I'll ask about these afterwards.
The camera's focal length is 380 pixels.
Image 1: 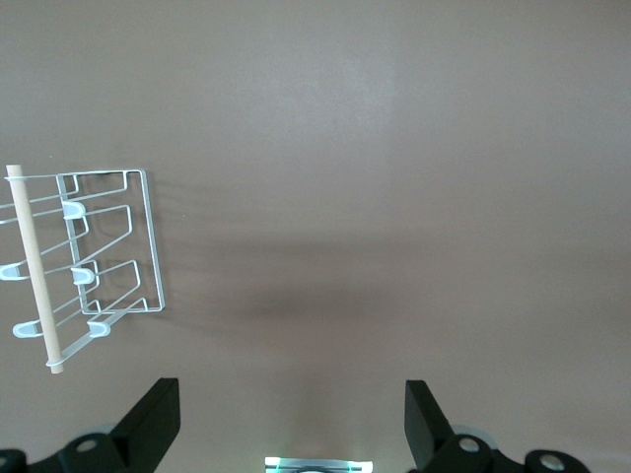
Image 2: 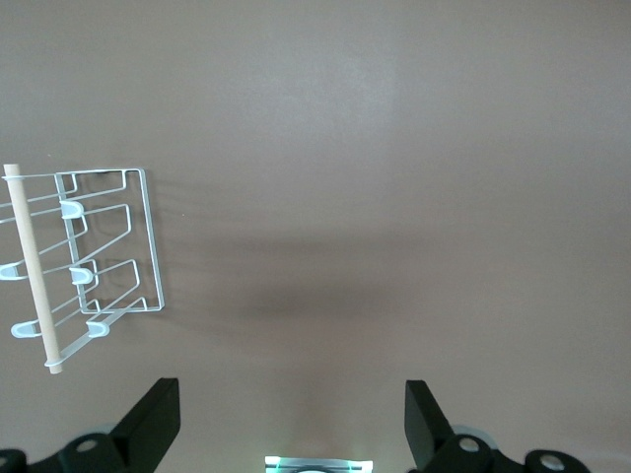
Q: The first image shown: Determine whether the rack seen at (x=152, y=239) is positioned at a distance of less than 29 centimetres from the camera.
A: No
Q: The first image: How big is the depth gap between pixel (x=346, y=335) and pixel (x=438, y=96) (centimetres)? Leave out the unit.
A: 8.8
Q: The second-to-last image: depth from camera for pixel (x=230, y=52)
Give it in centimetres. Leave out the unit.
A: 55.4
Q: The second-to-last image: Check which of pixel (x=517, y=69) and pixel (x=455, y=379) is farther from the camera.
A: pixel (x=455, y=379)
